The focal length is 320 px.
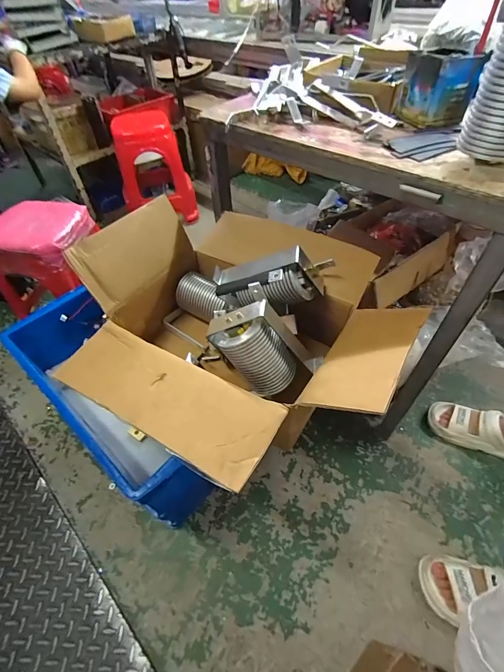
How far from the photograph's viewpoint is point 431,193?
0.501 m

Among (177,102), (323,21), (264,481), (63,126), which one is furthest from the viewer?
(177,102)

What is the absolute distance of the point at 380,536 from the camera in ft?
2.777

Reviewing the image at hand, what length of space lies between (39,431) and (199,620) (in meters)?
0.776

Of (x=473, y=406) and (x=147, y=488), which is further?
(x=473, y=406)

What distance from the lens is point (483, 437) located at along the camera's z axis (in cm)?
92.7

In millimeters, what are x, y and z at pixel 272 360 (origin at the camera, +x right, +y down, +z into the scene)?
(38, 45, 588)

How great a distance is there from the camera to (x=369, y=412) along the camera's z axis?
0.414 meters

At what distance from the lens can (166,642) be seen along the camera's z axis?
736 millimetres

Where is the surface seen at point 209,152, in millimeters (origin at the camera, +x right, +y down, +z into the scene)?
(-106, -456, 807)

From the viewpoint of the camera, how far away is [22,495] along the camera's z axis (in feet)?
3.166

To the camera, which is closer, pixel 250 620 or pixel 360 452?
pixel 250 620

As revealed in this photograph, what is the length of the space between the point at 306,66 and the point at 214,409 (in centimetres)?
88.0

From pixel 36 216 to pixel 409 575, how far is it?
1476 mm

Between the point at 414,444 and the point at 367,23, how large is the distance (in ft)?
5.278

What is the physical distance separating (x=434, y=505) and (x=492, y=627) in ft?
2.226

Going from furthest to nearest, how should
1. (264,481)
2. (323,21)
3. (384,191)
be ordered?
(323,21)
(264,481)
(384,191)

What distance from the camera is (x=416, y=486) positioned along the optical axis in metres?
0.918

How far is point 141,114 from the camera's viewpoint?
1.701m

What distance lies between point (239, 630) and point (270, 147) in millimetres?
1067

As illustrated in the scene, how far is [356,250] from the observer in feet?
2.306

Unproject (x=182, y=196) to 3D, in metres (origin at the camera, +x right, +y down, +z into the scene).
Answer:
(-0.384, -0.774, 1.798)

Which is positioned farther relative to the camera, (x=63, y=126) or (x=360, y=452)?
(x=63, y=126)
